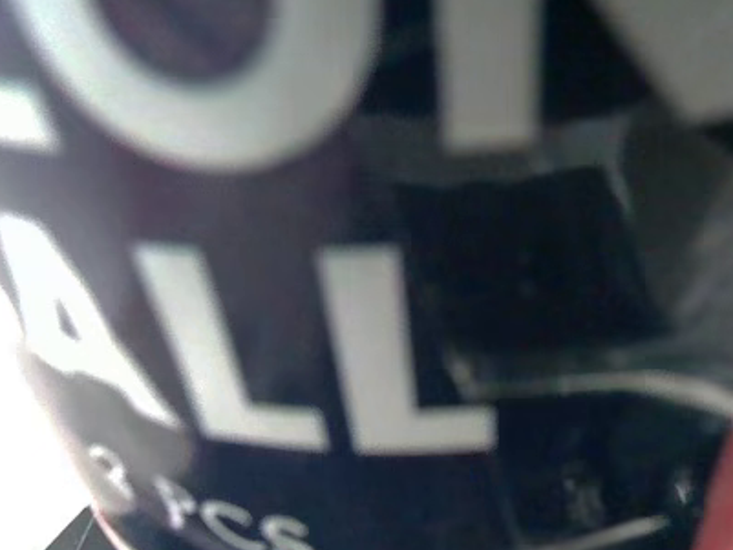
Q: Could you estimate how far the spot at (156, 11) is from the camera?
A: 0.034 m
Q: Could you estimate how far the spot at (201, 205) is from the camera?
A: 0.037 m
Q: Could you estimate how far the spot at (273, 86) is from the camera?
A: 0.034 m
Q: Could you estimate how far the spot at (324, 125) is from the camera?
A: 0.034 m
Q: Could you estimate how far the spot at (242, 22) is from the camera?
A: 0.033 m
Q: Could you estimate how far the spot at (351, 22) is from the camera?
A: 0.033 m
